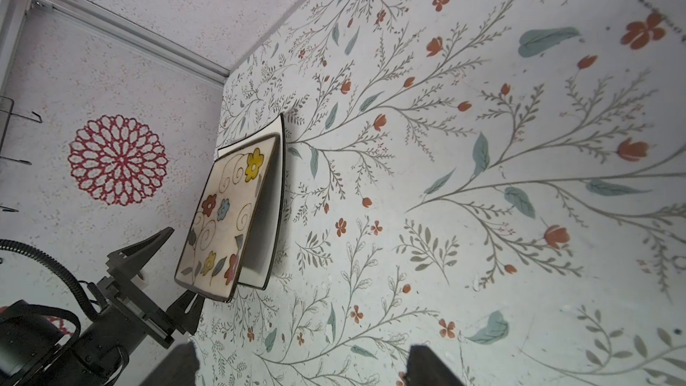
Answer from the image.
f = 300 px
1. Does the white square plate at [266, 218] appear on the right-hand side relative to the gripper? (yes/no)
no
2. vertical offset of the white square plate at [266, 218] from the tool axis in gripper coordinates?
4.8 inches down
